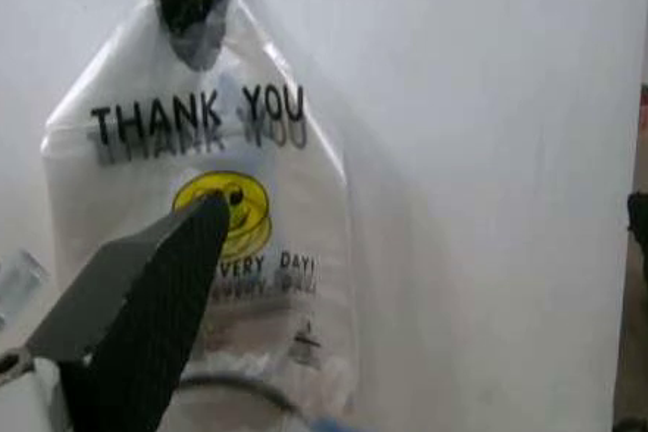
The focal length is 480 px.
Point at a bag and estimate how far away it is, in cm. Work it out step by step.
Pixel: (190, 106)
Opposite edges: (43, 153), (316, 119)
Apparent span = sqrt((316 - 43)^2 + (153 - 119)^2) = 275 px
Actual span ≈ 27.7 cm
Distance from the camera = focal length * actual span / apparent span = 480 * 27.7 / 275 = 48.3 cm
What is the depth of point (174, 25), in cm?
50.3
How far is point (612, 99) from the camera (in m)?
0.556
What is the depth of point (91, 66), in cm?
48.6
